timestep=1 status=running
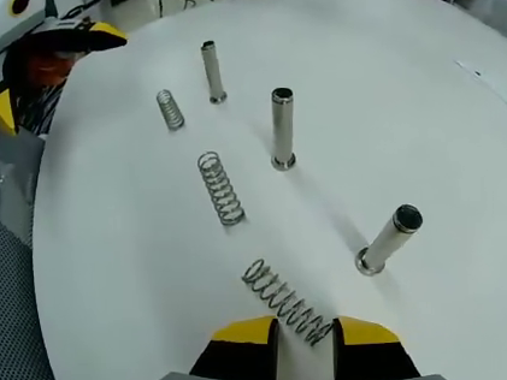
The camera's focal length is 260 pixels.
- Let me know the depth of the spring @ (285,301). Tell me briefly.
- It's about 0.125 m away.
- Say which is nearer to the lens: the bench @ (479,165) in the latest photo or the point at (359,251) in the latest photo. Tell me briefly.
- Closer: the point at (359,251) in the latest photo
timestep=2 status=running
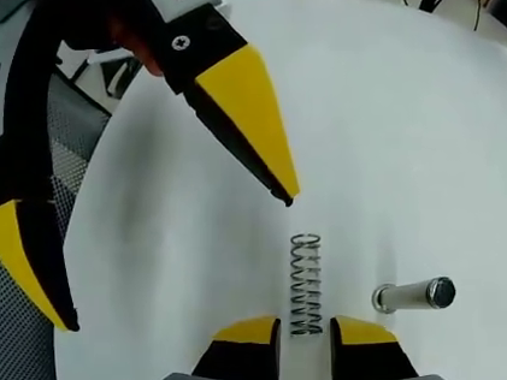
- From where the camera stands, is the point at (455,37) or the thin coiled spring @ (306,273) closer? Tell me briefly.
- The thin coiled spring @ (306,273) is closest.
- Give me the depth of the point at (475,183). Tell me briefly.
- 0.138 m.
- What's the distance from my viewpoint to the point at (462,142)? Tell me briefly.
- Estimated at 0.155 m.
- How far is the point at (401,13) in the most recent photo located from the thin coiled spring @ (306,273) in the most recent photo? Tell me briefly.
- Approximately 0.381 m.
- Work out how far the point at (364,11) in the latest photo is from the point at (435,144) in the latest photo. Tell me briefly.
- It's about 0.234 m.
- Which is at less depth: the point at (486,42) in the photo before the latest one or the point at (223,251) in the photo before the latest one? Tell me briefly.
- Closer: the point at (223,251) in the photo before the latest one
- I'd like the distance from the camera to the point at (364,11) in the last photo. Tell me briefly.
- Close to 0.260 m.
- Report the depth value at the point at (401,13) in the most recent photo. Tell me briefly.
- Depth: 0.261 m.
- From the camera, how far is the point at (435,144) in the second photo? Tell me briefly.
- Maybe 0.156 m.
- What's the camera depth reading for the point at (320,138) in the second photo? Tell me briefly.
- Roughly 0.167 m.
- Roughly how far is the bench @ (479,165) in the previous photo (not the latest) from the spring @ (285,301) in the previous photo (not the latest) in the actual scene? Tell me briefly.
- 0.199 m or so.
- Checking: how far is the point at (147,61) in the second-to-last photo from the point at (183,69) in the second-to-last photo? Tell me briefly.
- Roughly 0.092 m.
